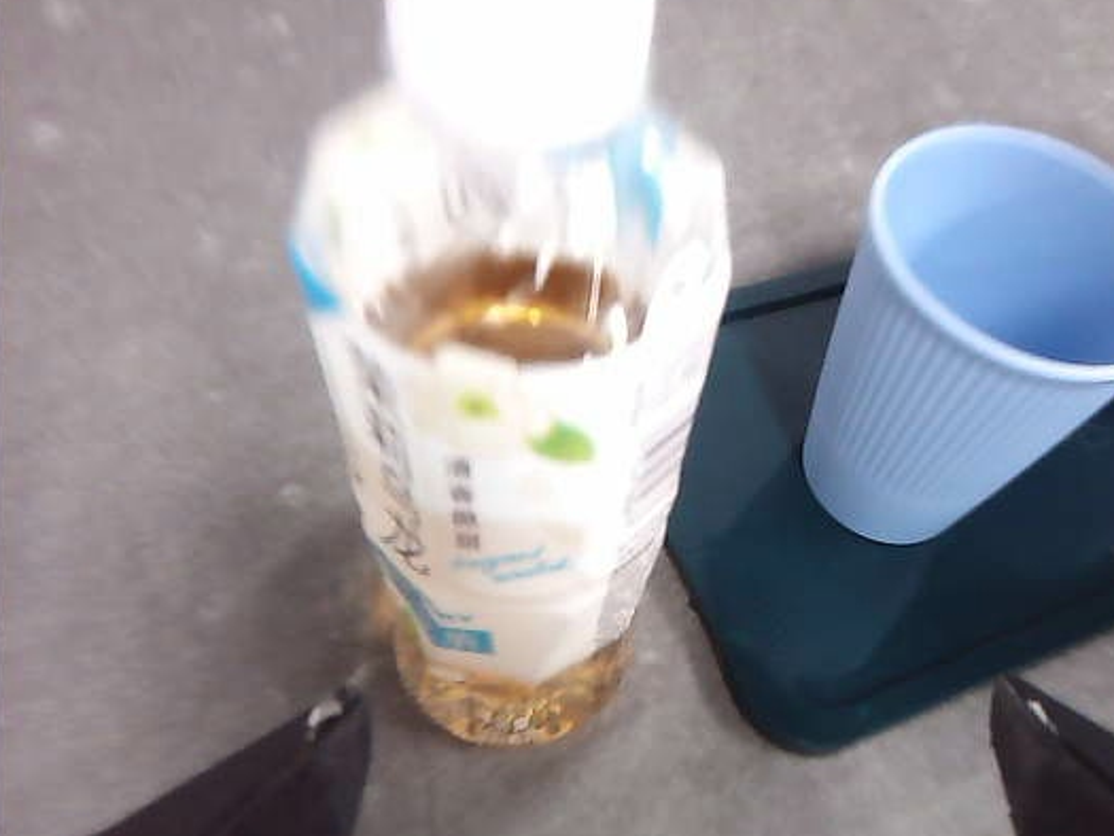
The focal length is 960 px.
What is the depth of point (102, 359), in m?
0.311
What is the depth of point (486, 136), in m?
0.111
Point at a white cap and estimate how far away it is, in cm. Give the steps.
Position in the image: (525, 58)
Opposite edges: (391, 58), (648, 58)
Apparent size = 648 - 391 = 257 px
Physical size ≈ 2.9 cm
Depth = focal length · physical size / apparent size = 960 · 2.9 / 257 = 10.8 cm
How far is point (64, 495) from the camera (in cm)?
28.6
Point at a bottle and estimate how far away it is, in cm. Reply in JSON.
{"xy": [510, 242], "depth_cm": 12.3}
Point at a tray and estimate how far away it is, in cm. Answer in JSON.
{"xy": [841, 631], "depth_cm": 29.7}
